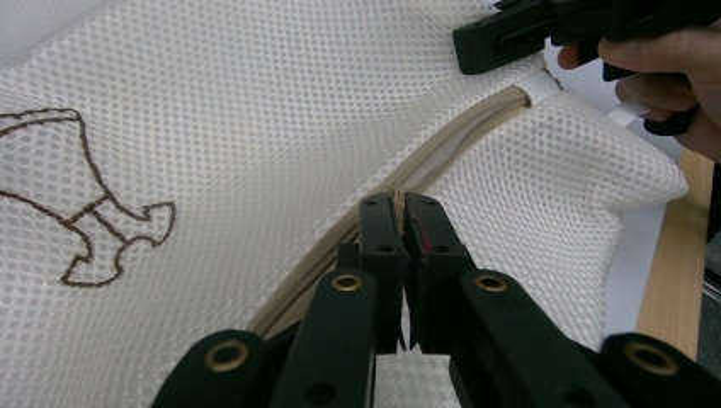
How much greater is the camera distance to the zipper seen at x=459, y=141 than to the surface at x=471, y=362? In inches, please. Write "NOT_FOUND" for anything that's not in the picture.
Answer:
3.7 in
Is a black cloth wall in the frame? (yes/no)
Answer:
No
